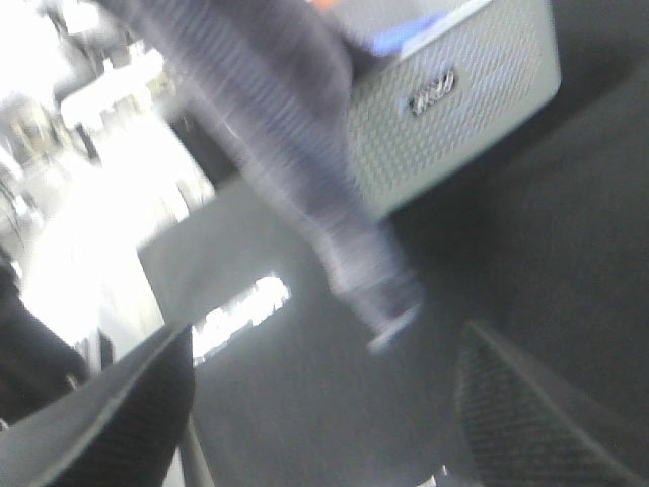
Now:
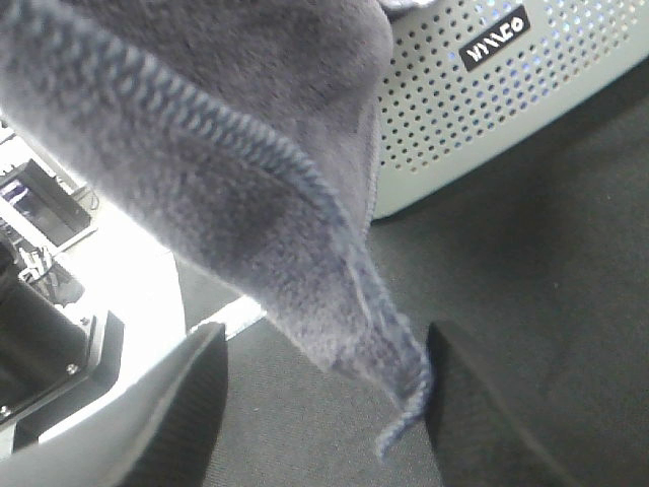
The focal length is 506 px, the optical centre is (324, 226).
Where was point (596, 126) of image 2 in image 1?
[510, 162]
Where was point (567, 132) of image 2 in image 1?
[488, 167]
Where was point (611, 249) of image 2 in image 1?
[528, 253]
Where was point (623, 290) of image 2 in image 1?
[538, 282]
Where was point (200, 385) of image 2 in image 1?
on the gripper
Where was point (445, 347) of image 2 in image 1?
on the gripper
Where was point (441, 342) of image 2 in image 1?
on the gripper
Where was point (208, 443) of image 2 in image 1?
on the gripper
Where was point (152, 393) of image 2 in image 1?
on the gripper
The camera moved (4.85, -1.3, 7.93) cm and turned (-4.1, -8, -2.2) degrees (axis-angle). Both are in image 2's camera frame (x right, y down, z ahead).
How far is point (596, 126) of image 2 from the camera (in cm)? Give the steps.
Match in image 1: (510, 162)
Lens distortion: small
Corrected for the turn = (510, 162) rotated by (4.1, 8, 2.2) degrees = (601, 129)
Parallax in x = 601 - 596 = 5 px, too small to triangulate
Depth ≈ 40.8 cm
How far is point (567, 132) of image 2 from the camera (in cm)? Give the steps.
Match in image 1: (488, 167)
Lens distortion: small
Corrected for the turn = (488, 167) rotated by (4.1, 8, 2.2) degrees = (576, 134)
Parallax in x = 576 - 567 = 9 px, too small to triangulate
Depth ≈ 42.2 cm
